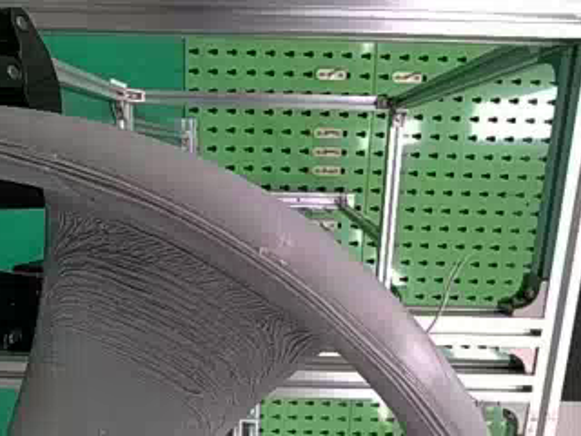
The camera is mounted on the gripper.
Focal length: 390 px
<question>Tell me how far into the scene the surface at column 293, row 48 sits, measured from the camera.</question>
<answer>102.2 cm.</answer>
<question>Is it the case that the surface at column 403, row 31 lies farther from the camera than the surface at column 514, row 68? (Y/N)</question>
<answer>N</answer>
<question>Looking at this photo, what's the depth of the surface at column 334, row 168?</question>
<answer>Maybe 107.6 cm.</answer>
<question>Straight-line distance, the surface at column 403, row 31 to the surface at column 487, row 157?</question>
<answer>I'd say 97.6 cm.</answer>
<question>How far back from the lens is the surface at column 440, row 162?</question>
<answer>About 108.7 cm.</answer>
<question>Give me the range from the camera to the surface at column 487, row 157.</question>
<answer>Approximately 109.1 cm.</answer>
